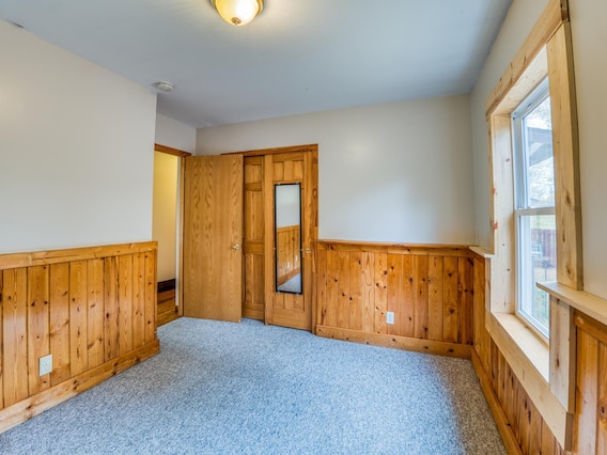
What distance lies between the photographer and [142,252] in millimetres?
2505

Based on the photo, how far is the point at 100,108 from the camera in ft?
7.13

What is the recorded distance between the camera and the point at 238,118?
338 centimetres

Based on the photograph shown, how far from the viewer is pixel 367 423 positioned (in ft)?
5.76

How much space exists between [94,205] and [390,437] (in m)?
2.67

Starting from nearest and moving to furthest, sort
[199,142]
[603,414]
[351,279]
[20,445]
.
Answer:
[603,414] < [20,445] < [351,279] < [199,142]

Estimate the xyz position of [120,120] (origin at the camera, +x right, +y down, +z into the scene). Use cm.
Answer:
(-161, -94, 232)

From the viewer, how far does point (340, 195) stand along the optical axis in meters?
3.08

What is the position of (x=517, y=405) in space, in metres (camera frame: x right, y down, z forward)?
(1.16, 0.97, 1.54)

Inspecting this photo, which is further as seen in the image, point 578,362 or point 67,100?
point 67,100

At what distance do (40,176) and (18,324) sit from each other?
0.98 metres

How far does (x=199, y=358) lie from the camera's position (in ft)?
8.20

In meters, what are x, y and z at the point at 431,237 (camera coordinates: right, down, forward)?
(1.27, 0.10, 2.80)

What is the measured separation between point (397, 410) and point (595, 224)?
1600 millimetres

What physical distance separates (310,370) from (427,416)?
0.92 metres

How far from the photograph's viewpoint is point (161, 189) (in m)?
4.60

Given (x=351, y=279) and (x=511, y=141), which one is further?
(x=351, y=279)

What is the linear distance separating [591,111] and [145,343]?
10.7ft

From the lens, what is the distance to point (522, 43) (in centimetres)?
148

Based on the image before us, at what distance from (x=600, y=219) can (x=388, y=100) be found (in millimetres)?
2361

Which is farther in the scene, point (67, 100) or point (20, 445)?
point (67, 100)

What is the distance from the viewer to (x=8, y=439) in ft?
4.99

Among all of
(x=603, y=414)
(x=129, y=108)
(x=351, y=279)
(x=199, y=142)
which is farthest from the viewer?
(x=199, y=142)
